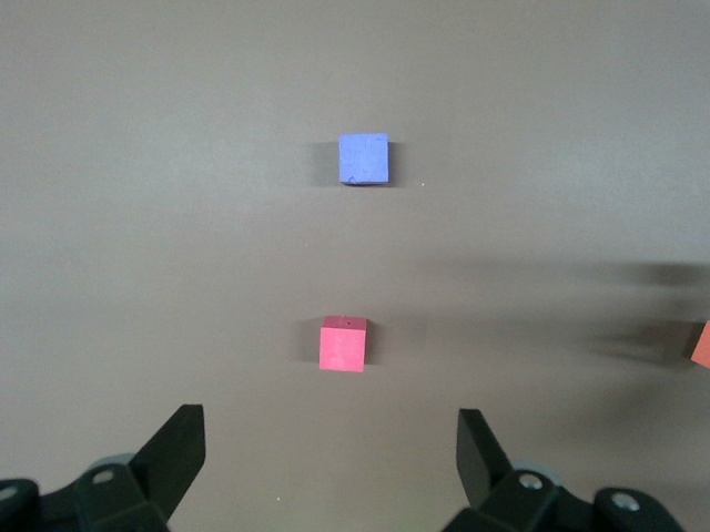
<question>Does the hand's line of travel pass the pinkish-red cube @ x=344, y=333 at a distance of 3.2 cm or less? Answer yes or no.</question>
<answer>no</answer>
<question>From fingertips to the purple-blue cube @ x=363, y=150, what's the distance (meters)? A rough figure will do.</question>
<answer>approx 0.42 m</answer>
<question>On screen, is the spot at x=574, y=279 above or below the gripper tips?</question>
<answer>In the image, the spot at x=574, y=279 is above the gripper tips.</answer>
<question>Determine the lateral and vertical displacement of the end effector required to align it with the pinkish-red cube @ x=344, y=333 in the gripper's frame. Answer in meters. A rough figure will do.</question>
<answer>Move 0.01 m left and 0.06 m down.</answer>
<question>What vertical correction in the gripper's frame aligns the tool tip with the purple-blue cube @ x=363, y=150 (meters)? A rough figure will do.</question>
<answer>Move 0.18 m up.</answer>
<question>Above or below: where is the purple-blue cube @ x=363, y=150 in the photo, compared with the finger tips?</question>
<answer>The purple-blue cube @ x=363, y=150 appears above the finger tips in the photo.</answer>
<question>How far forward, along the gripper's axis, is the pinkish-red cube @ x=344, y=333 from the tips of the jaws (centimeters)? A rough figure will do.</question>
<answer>That'd be 40 cm.</answer>
